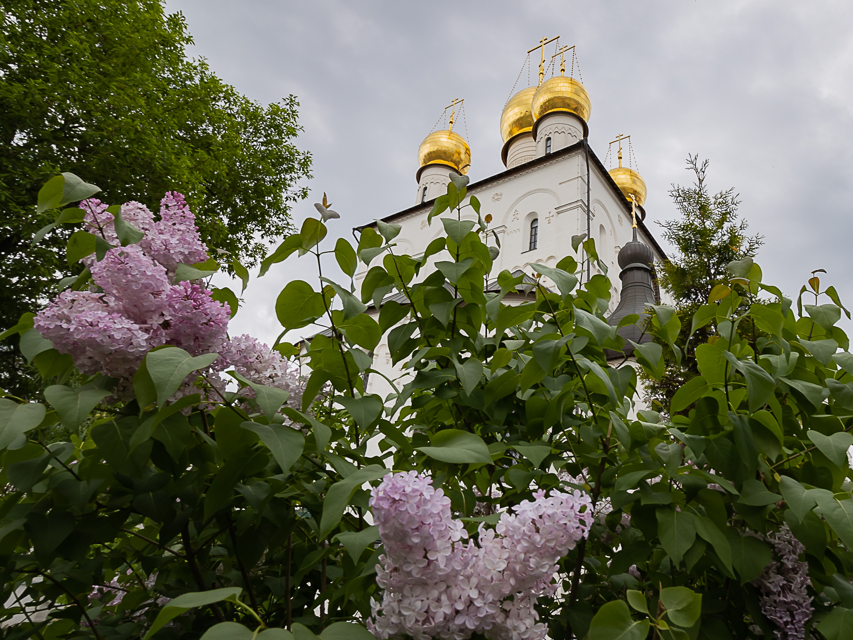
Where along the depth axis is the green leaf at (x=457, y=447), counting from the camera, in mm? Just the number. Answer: 705
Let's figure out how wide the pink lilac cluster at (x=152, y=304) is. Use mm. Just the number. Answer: 251
